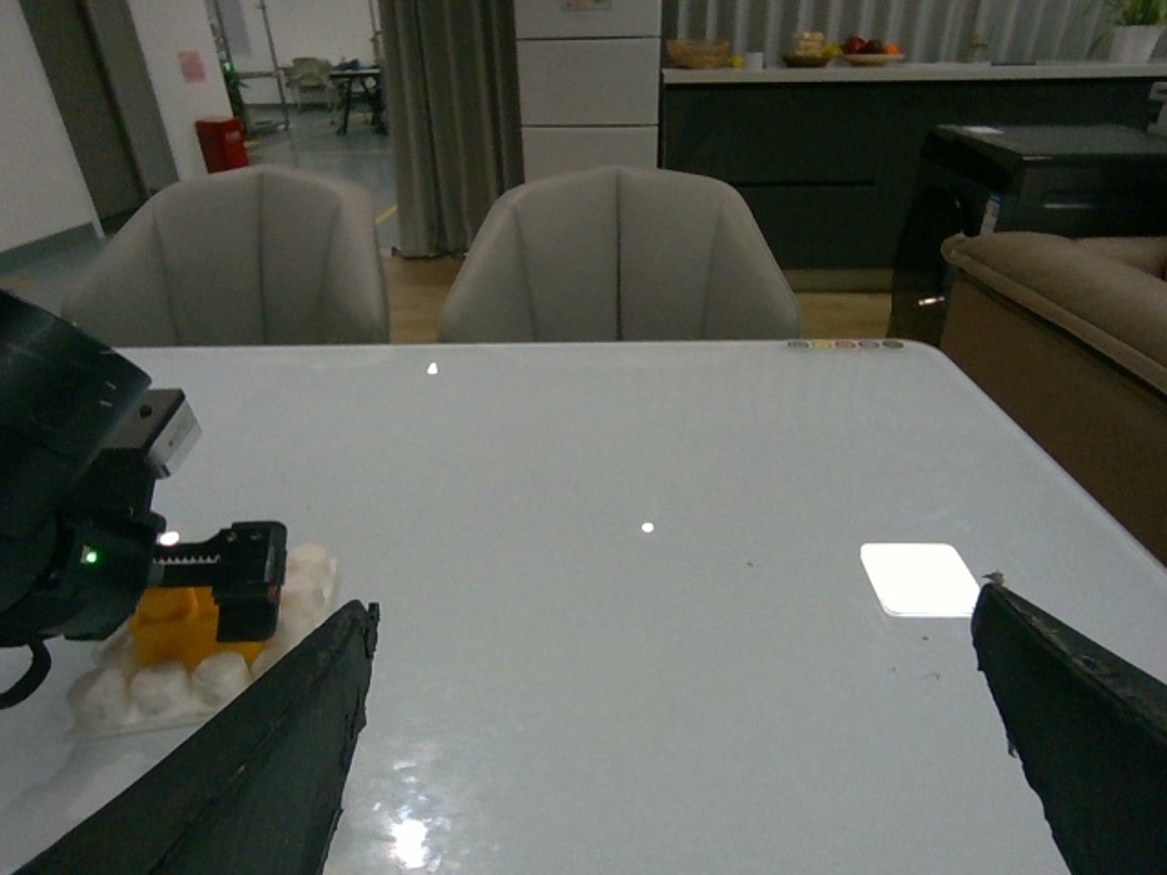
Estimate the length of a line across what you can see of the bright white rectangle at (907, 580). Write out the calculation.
Physical size: about 7.3 cm
Edge pixels: (870, 580), (974, 580)
Size in pixels = 974 - 870 = 104 px
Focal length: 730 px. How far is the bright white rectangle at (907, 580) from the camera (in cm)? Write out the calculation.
Depth = focal length * physical size / size in pixels = 730 * 7.3 / 104 = 51.2 cm
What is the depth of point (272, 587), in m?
0.372
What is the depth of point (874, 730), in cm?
39.6
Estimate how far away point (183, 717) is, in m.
0.387
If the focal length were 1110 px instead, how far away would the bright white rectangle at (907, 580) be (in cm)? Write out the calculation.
Depth = focal length * physical size / size in pixels = 1110 * 7.3 / 104 = 77.9 cm
